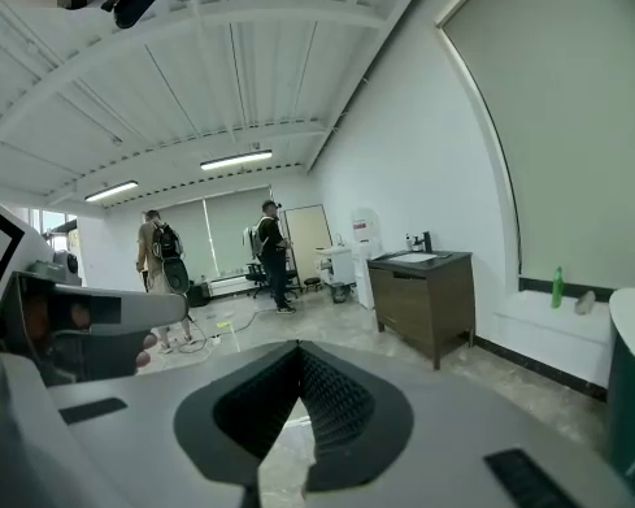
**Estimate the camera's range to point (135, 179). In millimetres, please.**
2554

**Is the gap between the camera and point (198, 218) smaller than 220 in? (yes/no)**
yes

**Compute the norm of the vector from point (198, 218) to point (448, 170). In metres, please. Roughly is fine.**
4.44

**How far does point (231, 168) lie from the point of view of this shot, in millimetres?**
3498

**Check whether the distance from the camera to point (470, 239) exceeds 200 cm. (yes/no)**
no

